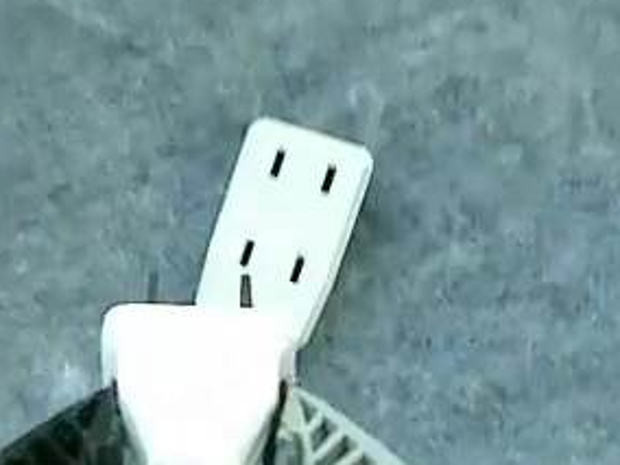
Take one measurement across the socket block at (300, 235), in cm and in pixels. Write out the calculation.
Physical size ≈ 2.9 cm
Endpoints: (221, 208), (343, 251)
Size in pixels = sqrt((343 - 221)^2 + (251 - 208)^2) = 129 px
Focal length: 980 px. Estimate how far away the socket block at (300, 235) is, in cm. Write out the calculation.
Depth = focal length * physical size / size in pixels = 980 * 2.9 / 129 = 22.0 cm
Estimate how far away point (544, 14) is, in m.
0.240
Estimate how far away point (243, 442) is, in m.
0.123
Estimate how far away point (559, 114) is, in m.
0.238
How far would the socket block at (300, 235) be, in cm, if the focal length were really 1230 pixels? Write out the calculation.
Depth = focal length * physical size / size in pixels = 1230 * 2.9 / 129 = 27.7 cm
